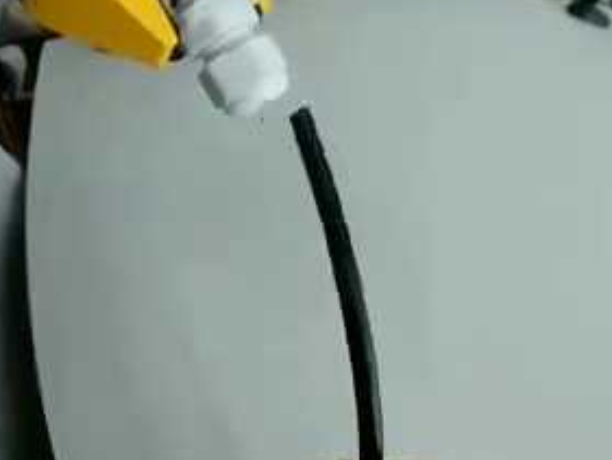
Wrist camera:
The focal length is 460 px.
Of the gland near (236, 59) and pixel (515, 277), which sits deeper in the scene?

pixel (515, 277)

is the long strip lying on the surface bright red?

No, the strip is black.

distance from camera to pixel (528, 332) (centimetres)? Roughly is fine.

24

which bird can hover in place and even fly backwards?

Hummingbirds can hover and fly backwards.

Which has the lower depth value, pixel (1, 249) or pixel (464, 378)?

pixel (464, 378)

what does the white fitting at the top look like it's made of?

White plastic

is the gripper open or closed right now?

It looks closed on the white fitting, though only part of the gripper is in view.

